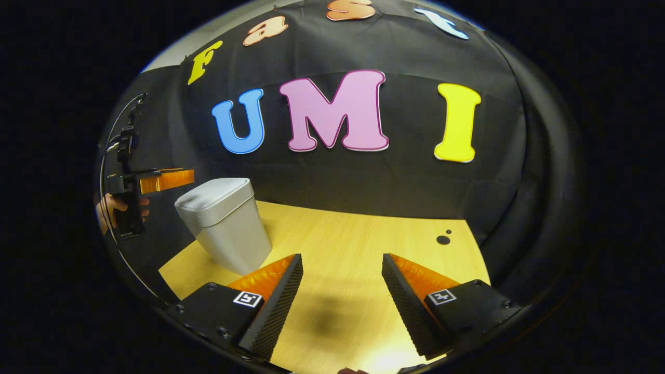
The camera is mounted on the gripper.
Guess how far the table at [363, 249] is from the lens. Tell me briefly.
Somewhere near 52.4 centimeters.
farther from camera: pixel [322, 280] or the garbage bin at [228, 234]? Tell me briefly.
Pixel [322, 280] lies farther out.
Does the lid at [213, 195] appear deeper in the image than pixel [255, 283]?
yes
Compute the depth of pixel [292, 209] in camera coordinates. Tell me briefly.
Looks like 79.4 centimeters.
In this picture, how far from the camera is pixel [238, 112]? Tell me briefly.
55.7 centimeters, roughly.
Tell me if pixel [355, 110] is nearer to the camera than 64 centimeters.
yes
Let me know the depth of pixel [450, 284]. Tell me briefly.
Roughly 7.4 centimeters from the viewpoint.
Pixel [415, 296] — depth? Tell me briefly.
The camera is 7.2 centimeters from pixel [415, 296].
